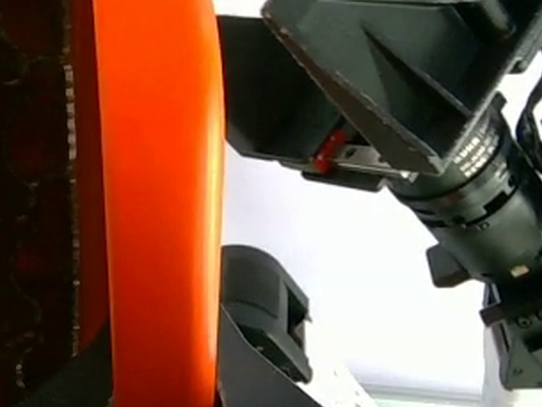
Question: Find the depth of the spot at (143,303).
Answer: ~75 millimeters

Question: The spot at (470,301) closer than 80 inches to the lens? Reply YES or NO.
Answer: YES

